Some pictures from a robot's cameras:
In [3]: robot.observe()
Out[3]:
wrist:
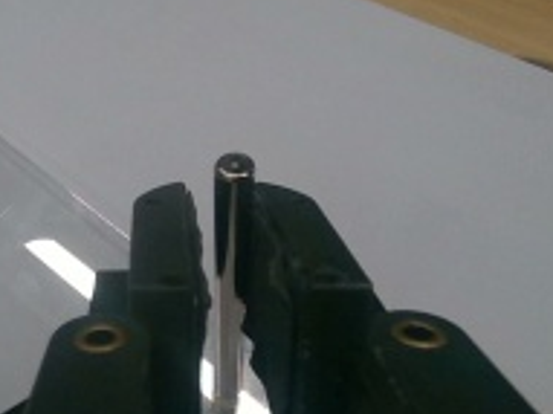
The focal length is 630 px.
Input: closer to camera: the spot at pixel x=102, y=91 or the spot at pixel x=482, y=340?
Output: The spot at pixel x=102, y=91 and the spot at pixel x=482, y=340 differ in depth, and the closer of them is the spot at pixel x=482, y=340.
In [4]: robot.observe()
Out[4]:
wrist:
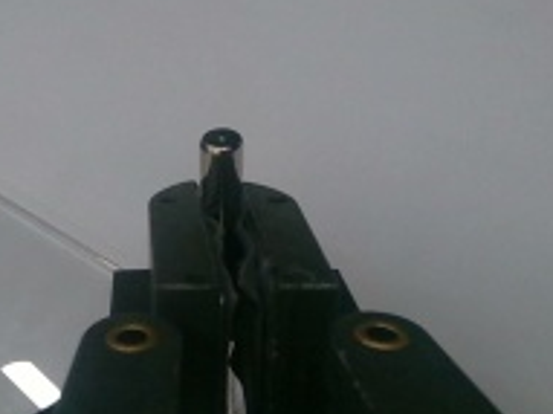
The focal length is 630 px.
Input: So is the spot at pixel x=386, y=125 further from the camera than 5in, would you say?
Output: Yep
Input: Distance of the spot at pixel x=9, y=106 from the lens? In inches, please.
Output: The z-distance from the camera to the spot at pixel x=9, y=106 is 8.1in.
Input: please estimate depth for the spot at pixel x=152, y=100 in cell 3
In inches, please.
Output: In camera coordinates, the spot at pixel x=152, y=100 in cell 3 has a depth of 8.4in.
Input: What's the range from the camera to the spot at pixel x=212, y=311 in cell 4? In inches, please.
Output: From the look of it, the spot at pixel x=212, y=311 in cell 4 is 2.9in from the camera.
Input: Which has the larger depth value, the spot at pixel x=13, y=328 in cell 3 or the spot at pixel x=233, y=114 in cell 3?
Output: Of the spot at pixel x=13, y=328 in cell 3 and the spot at pixel x=233, y=114 in cell 3, the one farther from the camera is the spot at pixel x=233, y=114 in cell 3.
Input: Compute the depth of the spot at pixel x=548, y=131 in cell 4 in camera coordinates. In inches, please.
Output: In camera coordinates, the spot at pixel x=548, y=131 in cell 4 has a depth of 6.8in.
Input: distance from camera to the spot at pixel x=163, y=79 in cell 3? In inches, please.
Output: The camera depth at the spot at pixel x=163, y=79 in cell 3 is 8.7in.
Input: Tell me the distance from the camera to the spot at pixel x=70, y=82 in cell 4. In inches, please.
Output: In camera coordinates, the spot at pixel x=70, y=82 in cell 4 has a depth of 8.2in.
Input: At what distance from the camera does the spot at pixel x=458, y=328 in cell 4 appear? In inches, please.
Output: The spot at pixel x=458, y=328 in cell 4 appears at a camera distance of 5.6in.
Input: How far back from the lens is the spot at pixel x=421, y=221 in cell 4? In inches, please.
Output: Seen from the camera, the spot at pixel x=421, y=221 in cell 4 lies at a depth of 6.3in.
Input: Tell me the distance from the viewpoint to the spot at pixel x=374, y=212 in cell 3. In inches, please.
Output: From the look of it, the spot at pixel x=374, y=212 in cell 3 is 7.5in from the camera.
